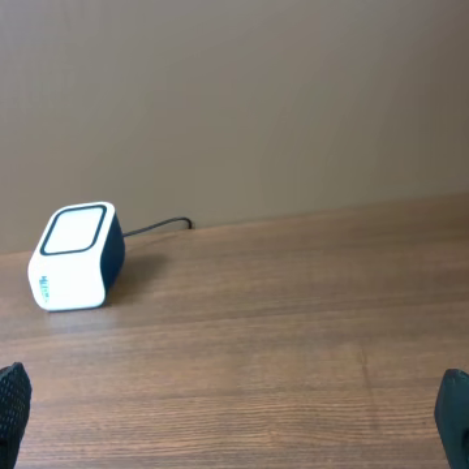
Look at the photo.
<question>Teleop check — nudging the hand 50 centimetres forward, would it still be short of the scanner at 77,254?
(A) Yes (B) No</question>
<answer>B</answer>
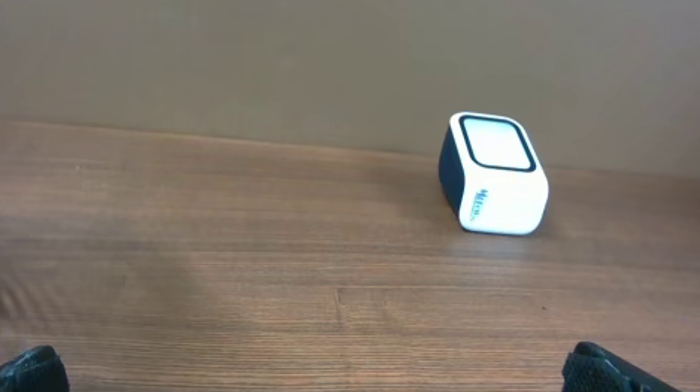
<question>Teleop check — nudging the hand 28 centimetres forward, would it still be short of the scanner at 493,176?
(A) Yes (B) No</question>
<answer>A</answer>
